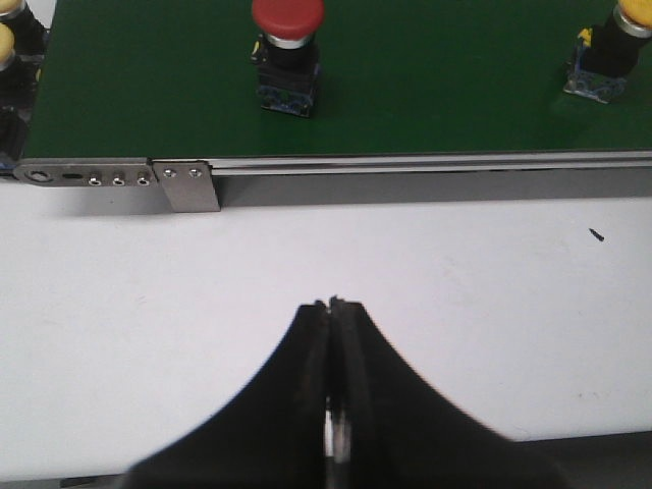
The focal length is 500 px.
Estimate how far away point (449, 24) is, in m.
0.363
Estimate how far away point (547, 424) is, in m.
0.320
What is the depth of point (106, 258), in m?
0.348
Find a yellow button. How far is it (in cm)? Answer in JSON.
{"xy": [5, 33], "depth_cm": 32.9}
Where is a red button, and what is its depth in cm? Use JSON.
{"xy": [286, 19], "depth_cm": 26.5}
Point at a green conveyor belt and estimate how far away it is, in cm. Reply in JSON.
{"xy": [150, 78], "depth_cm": 32.9}
